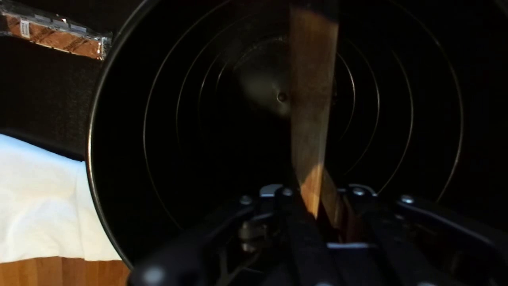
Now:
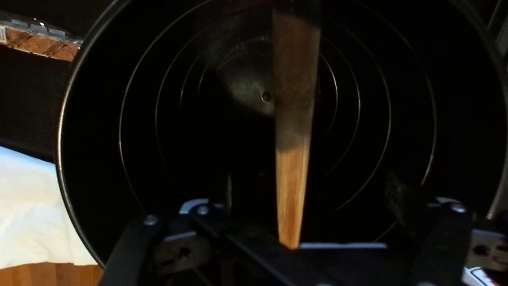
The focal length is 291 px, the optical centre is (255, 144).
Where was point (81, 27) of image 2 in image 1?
[102, 23]
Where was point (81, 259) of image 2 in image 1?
[93, 255]
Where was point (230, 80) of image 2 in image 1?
[246, 79]
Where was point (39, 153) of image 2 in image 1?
[54, 147]
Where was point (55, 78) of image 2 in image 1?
[74, 74]
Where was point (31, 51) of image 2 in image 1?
[52, 46]
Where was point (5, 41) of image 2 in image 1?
[28, 36]
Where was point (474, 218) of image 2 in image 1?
on the gripper
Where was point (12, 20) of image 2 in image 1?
[36, 16]
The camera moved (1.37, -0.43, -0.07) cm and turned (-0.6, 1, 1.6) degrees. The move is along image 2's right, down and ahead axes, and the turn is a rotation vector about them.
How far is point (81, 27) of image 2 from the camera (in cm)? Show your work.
Same point in image 1: (102, 23)
Lens distortion: small
With the camera's turn undone = (102, 23) rotated by (0.6, -1, -1.6) degrees = (91, 23)
Disparity in x = 91 − 81 = 10 px
Pixels from centre = 91 − 255 = -164 px
Depth = (focal length × move right − pixels from centre × move ahead) ÷ disparity = (291 × 1.37 − (-164) × (-0.07)) ÷ 10 = (398.67 − 11.48) ÷ 10 = 387.19 ÷ 10 = 38.7 cm
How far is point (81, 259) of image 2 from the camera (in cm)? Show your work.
Same point in image 1: (93, 255)
Lens distortion: small
With the camera's turn undone = (93, 255) rotated by (0.6, -1, -1.6) degrees = (90, 257)
Disparity in x = 90 − 81 = 9 px, too small to triangulate
Depth ≈ 51.1 cm
